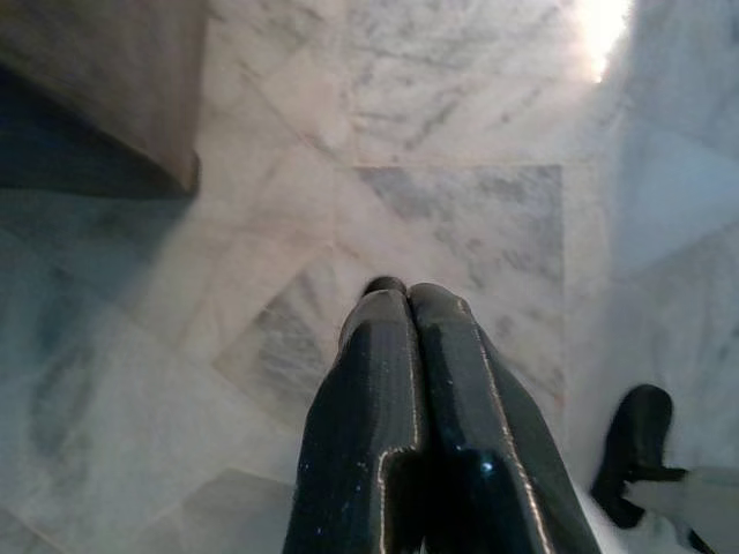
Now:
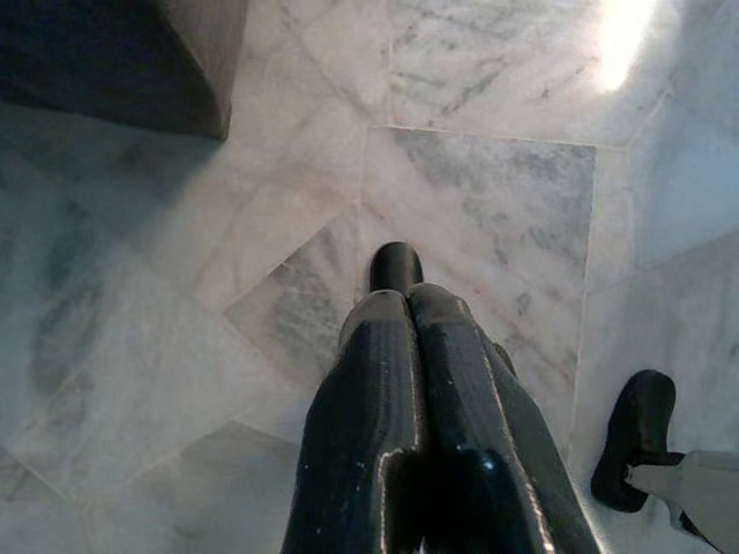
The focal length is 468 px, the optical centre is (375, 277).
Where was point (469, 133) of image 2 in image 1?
[434, 164]
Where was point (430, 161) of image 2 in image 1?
[398, 195]
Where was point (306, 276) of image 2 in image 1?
[288, 319]
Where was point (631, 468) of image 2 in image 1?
[628, 484]
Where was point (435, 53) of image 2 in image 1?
[394, 90]
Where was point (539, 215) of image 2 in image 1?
[512, 237]
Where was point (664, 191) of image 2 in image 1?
[634, 201]
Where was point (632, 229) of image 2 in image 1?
[606, 242]
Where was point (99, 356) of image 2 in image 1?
[96, 415]
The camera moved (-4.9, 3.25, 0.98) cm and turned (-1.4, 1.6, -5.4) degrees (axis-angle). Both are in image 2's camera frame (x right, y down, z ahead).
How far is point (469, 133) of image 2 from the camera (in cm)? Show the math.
Match in image 1: (434, 164)
Lens distortion: small
Corrected for the turn = (434, 164) rotated by (1.4, -1.6, 5.4) degrees = (432, 158)
Disparity in x = 432 - 469 = -37 px
Pixels from centre = 432 - 375 = 57 px
Depth = (focal length * move right - pixels from centre * move ahead) / disparity = (468 * (-4.9) - 57 * 0.98) / (-37) = (-2293.2 - 55.86) / (-37) = -2349.06 / (-37) = 63.5 cm
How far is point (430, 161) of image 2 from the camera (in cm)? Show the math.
Match in image 1: (398, 195)
Lens distortion: small
Corrected for the turn = (398, 195) rotated by (1.4, -1.6, 5.4) degrees = (393, 185)
Disparity in x = 393 - 430 = -37 px
Pixels from centre = 393 - 375 = 18 px
Depth = (focal length * move right - pixels from centre * move ahead) / disparity = (468 * (-4.9) - 18 * 0.98) / (-37) = (-2293.2 - 17.64) / (-37) = -2310.84 / (-37) = 62.5 cm
